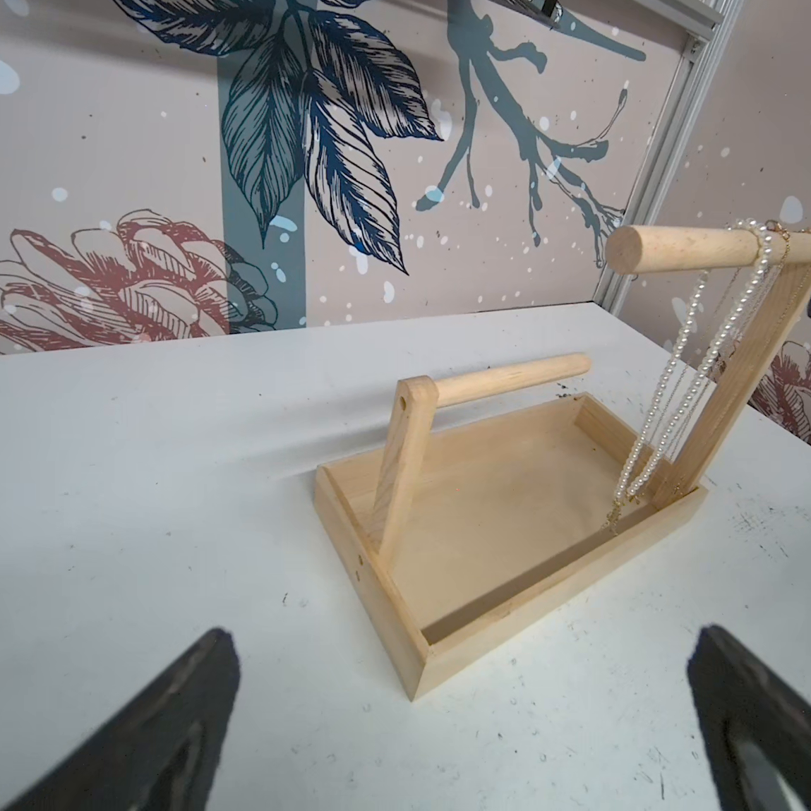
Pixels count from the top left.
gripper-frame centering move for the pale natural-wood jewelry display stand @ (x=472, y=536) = Right: 8 millimetres; down: 179 millimetres
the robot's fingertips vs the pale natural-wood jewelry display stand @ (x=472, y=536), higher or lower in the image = Lower
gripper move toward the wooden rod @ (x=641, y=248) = Right: 72 millimetres; up: 46 millimetres; forward: 129 millimetres
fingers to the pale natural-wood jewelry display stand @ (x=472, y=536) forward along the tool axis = 214 millimetres
